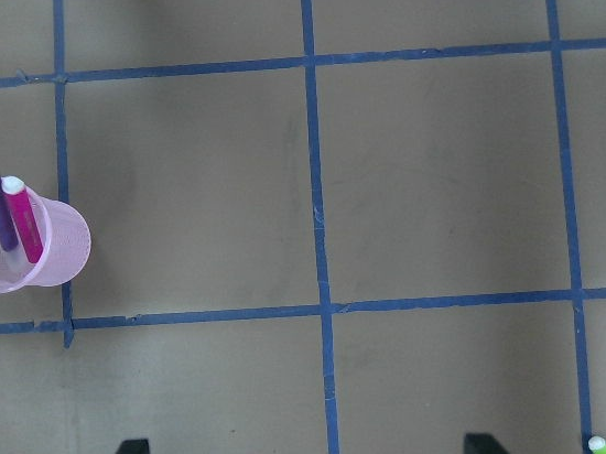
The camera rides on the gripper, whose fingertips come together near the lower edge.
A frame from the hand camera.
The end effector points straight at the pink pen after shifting 200 mm to the left and 90 mm up.
